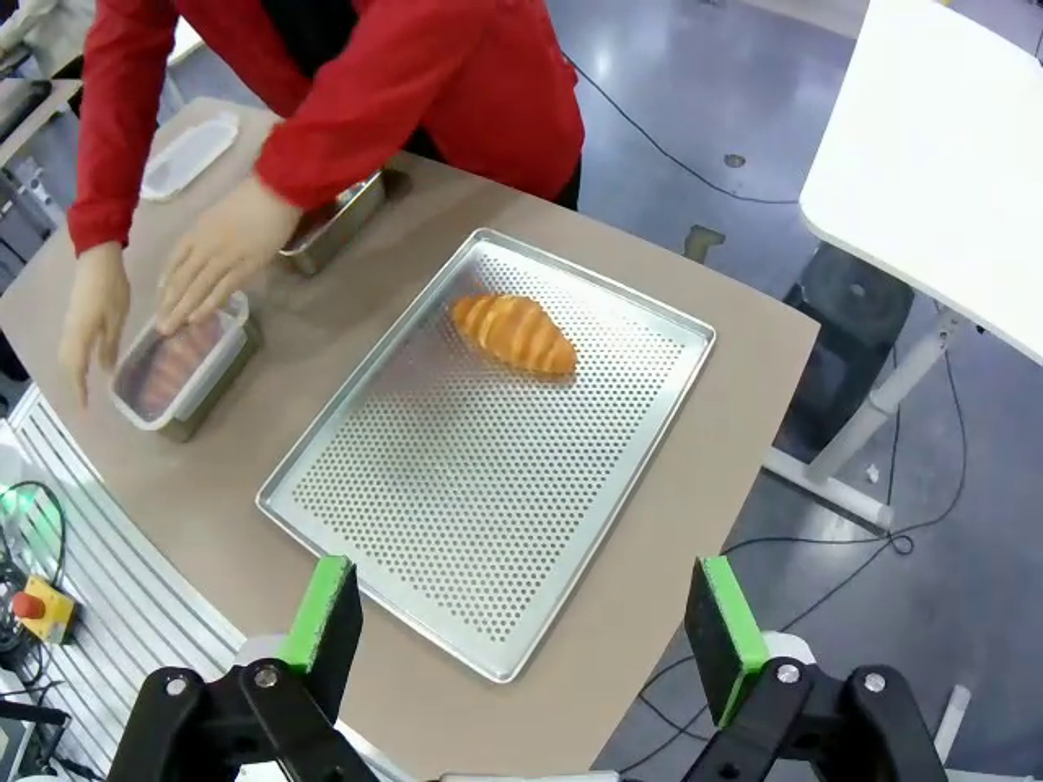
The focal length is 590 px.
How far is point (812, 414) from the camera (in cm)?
138.9
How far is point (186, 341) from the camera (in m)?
0.611
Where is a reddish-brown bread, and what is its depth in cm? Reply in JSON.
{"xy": [168, 362], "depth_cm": 60.1}
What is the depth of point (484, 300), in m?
0.597
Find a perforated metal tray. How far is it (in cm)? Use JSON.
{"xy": [473, 505], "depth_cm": 53.9}
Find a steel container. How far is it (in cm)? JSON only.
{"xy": [334, 220], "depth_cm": 65.5}
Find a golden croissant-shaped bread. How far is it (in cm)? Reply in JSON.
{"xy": [514, 333], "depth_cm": 57.4}
